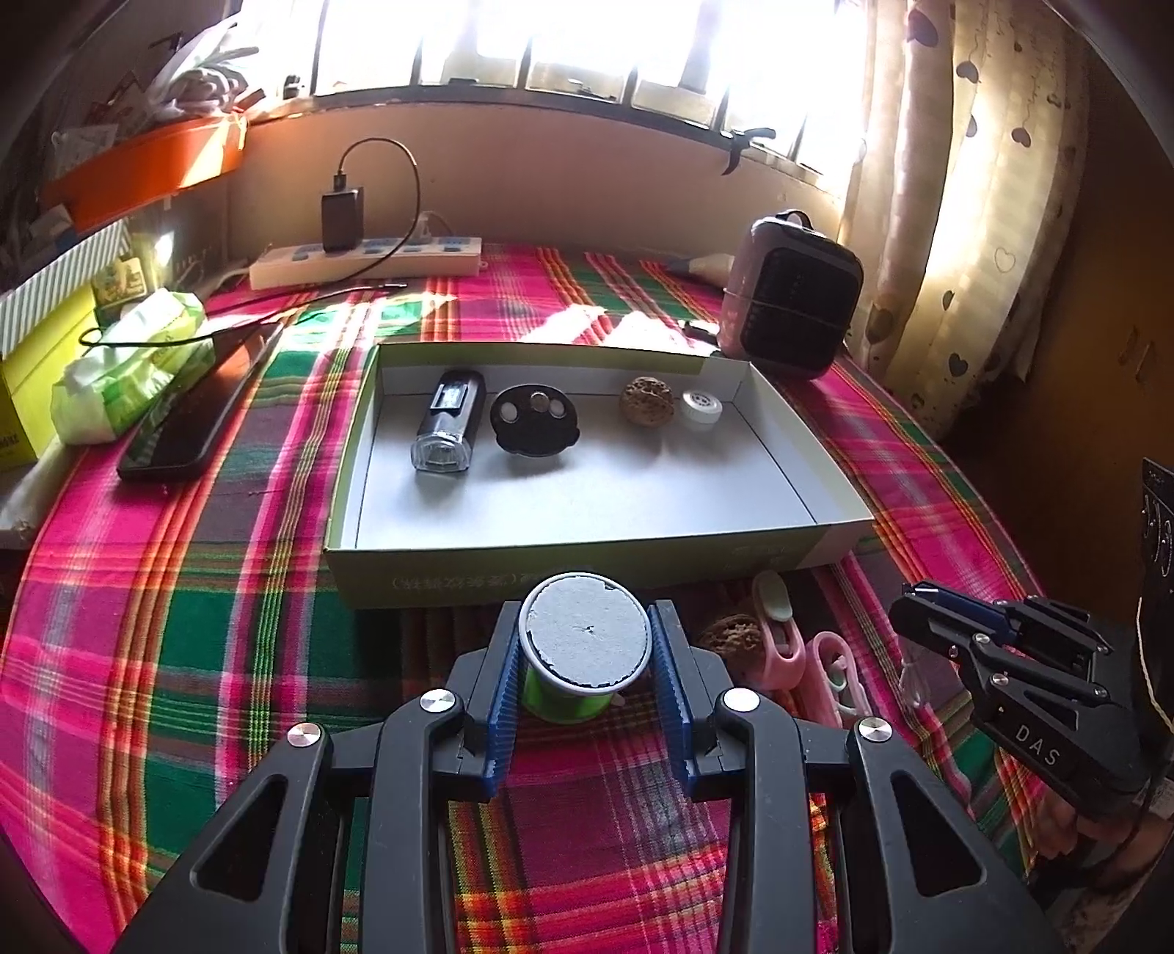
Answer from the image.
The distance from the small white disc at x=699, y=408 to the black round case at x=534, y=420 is 4.0 inches.
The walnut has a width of 1.2 inches.
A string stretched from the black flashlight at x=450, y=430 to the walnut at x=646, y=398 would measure 4.4 inches.
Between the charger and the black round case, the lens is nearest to the black round case.
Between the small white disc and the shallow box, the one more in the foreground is the shallow box.
